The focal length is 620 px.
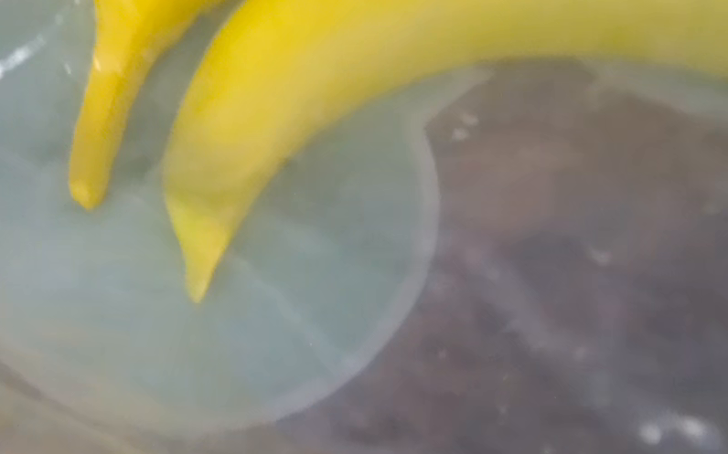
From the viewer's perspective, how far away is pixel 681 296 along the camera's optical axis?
14.3cm

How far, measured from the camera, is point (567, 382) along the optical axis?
0.453 feet

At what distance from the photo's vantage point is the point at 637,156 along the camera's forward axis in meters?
0.148

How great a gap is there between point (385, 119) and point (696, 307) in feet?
0.213

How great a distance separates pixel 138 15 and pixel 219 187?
3.6cm

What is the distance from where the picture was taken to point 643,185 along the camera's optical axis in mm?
147

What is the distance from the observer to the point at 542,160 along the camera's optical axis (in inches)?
5.80

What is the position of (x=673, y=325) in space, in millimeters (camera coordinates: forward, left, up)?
(142, -53, -18)

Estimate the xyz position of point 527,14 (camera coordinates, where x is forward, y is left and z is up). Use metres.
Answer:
(0.134, -0.027, 0.036)

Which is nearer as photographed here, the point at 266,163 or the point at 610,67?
the point at 266,163

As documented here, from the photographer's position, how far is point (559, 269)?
14.2cm

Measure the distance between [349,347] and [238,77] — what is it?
0.057m

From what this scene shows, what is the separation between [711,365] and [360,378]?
0.200 ft

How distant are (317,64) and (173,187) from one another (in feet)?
0.121

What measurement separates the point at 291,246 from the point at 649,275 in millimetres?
67

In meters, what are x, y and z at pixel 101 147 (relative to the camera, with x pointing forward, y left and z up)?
(0.125, 0.055, 0.017)

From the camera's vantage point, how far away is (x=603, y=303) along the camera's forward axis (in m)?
0.141

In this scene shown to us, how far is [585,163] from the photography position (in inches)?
5.80

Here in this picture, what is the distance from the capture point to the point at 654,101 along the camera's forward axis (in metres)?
0.150
